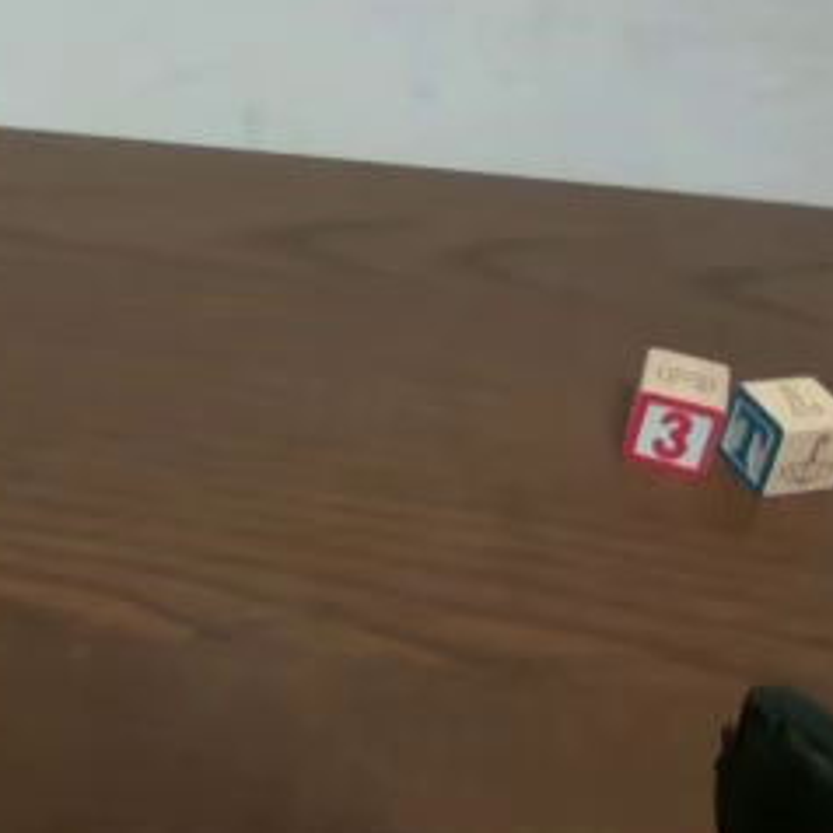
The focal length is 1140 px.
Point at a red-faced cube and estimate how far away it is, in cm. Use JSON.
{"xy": [680, 407], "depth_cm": 38.8}
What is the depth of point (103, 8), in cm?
57.0
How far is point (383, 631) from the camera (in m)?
0.326
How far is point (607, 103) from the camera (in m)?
0.574
